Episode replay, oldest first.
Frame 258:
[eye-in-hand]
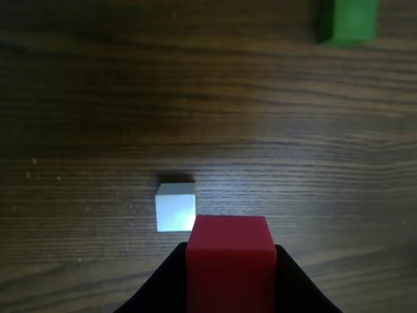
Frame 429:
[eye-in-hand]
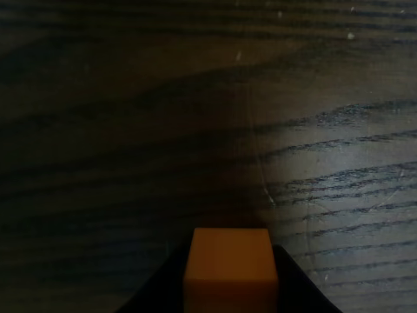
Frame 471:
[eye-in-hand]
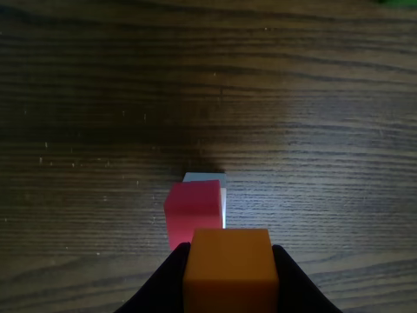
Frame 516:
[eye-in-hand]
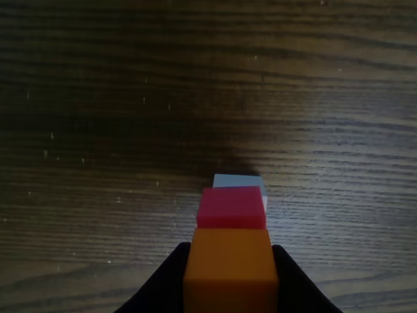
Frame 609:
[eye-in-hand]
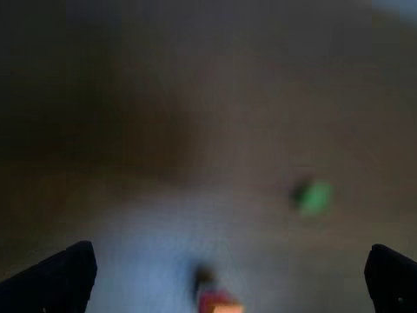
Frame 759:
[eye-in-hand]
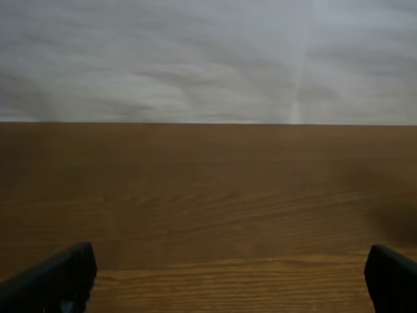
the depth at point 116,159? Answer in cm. 49.6
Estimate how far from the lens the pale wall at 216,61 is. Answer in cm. 58.6
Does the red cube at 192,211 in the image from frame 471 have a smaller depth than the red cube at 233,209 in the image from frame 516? no
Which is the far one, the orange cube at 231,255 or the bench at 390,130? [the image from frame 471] bench
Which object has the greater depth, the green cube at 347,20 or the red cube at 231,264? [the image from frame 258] green cube
